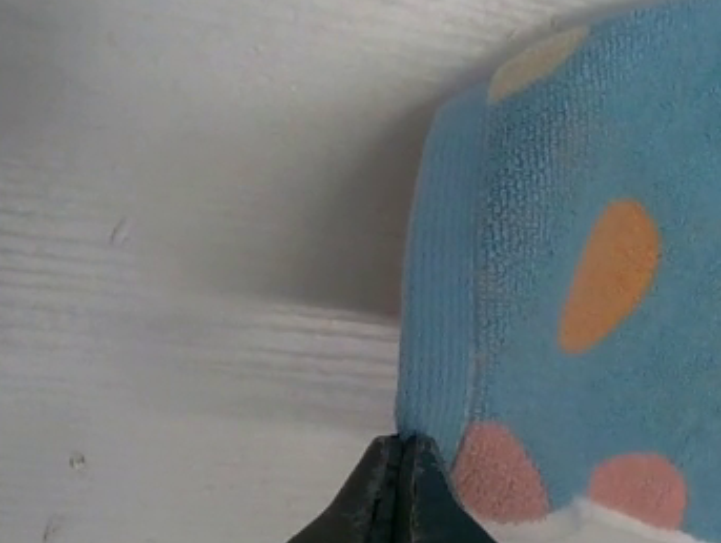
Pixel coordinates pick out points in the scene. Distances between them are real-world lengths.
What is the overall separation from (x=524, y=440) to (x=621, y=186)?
7.8 centimetres

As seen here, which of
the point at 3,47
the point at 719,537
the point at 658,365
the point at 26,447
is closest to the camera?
the point at 3,47

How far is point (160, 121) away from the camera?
199 millimetres

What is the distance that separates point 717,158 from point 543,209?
54 millimetres

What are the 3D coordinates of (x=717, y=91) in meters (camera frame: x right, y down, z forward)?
(0.095, -0.048, 0.210)

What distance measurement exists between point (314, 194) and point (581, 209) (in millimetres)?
69

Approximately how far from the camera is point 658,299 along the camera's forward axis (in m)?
0.228

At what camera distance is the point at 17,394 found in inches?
8.27

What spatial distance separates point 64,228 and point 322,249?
2.41 inches

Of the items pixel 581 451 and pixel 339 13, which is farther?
pixel 581 451

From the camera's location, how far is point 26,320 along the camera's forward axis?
8.09 inches

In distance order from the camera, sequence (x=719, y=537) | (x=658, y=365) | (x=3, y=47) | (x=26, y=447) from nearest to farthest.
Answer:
(x=3, y=47)
(x=26, y=447)
(x=658, y=365)
(x=719, y=537)

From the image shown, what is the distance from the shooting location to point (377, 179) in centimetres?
21.2

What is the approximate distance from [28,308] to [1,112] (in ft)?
0.150

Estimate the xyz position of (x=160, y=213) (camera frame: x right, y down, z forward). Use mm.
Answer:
(-47, -14, 204)

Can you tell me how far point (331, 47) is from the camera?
20.1 cm

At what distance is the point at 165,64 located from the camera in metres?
0.195

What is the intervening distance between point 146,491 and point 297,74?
4.56 inches

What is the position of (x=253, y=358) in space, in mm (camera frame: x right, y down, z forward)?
(-28, 23, 219)

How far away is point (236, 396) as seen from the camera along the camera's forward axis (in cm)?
22.1

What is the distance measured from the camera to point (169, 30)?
19.3cm

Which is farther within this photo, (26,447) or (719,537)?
(719,537)

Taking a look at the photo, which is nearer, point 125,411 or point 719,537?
point 125,411
